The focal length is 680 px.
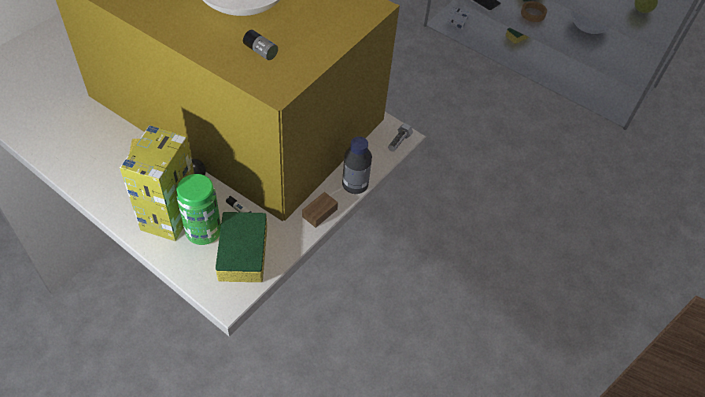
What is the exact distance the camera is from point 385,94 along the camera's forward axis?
4.219ft

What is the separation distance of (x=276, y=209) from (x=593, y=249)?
138.3cm

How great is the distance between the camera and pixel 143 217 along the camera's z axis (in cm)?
111.9

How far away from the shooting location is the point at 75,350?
189.5 cm

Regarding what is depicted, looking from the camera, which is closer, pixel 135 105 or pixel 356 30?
pixel 356 30

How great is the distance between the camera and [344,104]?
114.7 centimetres

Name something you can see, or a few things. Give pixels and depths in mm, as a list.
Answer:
- bolt (400, 136): 1299 mm
- sponge (241, 247): 1104 mm
- battery (260, 45): 1017 mm
- bottle (356, 166): 1172 mm

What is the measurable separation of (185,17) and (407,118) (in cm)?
149.8

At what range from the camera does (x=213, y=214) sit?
1.10 m

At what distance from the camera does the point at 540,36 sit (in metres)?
2.54

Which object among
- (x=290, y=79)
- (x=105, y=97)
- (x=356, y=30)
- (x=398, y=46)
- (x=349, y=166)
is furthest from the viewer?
(x=398, y=46)

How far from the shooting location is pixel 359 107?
3.979 ft

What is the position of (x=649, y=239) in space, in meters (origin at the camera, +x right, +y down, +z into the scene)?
(0.975, 0.136, 2.241)

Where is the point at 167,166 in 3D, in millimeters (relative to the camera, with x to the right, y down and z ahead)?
(-280, -48, 1034)

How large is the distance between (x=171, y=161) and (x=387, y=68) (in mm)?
425

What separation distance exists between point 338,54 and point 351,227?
119.1cm

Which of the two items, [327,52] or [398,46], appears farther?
[398,46]

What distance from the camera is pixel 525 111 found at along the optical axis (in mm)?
2563
